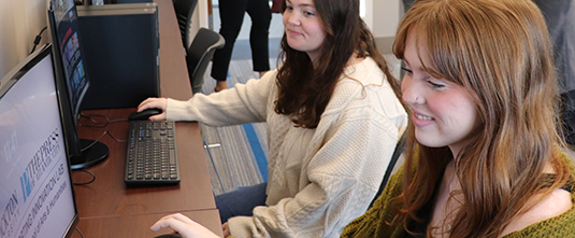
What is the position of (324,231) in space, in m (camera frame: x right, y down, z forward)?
(0.09, 0.28, 1.72)

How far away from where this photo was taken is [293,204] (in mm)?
1696

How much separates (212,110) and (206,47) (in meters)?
0.81

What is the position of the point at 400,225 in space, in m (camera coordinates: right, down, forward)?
(0.20, 0.19, 1.24)

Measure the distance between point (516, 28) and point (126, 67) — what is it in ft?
4.88

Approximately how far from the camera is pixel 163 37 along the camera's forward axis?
324 centimetres

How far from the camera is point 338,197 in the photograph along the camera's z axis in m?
1.66

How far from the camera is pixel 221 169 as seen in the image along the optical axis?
3445mm

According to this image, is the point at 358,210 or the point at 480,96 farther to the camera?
the point at 358,210

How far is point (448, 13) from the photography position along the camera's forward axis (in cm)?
101

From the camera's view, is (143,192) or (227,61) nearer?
(143,192)

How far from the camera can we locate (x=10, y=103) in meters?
0.93

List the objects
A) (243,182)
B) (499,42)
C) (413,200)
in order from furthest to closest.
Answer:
1. (243,182)
2. (413,200)
3. (499,42)

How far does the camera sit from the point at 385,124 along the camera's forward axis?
1.67m

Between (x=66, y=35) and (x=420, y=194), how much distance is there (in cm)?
96

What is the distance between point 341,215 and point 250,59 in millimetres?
3844

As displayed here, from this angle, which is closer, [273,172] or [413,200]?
[413,200]

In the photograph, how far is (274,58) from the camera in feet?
18.2

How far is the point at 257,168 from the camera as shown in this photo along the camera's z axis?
346cm

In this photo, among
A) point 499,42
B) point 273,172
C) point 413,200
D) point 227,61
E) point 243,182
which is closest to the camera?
point 499,42

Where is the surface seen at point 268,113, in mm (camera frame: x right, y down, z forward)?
(-57, -16, 2020)

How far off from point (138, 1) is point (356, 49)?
2318mm

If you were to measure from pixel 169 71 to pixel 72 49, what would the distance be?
0.90m
